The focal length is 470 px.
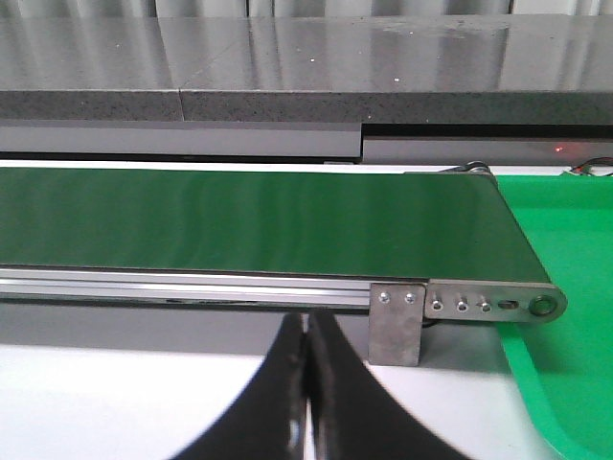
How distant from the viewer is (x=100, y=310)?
378mm

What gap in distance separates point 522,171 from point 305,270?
0.39 meters

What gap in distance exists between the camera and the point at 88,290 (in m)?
0.31

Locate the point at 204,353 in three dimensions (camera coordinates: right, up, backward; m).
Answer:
(-0.070, -0.095, -0.336)

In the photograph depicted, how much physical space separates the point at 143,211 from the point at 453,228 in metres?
0.23

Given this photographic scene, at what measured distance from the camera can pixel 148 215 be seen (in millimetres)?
365

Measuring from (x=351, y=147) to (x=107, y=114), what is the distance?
307 millimetres

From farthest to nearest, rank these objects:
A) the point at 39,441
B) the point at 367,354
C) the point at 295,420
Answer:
the point at 367,354 → the point at 39,441 → the point at 295,420

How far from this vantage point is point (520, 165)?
59.4 centimetres

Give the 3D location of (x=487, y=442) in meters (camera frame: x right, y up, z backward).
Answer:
(0.105, -0.128, -0.272)

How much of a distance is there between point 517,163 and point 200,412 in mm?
486

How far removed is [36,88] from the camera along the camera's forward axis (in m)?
0.58

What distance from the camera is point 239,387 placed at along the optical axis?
31.0 cm

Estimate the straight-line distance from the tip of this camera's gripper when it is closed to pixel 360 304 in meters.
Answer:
0.19

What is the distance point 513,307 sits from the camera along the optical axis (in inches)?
11.30

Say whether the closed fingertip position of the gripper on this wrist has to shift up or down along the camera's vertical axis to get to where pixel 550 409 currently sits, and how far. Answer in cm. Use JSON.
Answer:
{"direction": "down", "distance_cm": 7.0}

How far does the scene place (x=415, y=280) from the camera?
29.0 cm

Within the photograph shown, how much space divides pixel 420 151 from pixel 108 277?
0.42 metres

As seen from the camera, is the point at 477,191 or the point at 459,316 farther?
the point at 477,191

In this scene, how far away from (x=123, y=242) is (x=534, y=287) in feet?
0.88

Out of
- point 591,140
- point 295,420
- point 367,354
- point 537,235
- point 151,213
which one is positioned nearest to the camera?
point 295,420

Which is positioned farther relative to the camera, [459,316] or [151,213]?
[151,213]

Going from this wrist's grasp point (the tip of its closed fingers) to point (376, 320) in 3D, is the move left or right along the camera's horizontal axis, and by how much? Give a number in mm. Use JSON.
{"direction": "right", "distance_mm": 44}

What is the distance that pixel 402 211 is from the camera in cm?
36.1

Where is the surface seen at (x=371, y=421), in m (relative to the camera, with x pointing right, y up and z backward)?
(0.010, -0.029, -0.069)

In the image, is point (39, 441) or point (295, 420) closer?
point (295, 420)

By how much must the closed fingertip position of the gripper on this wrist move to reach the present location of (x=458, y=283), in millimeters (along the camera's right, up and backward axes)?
(90, -7, -168)
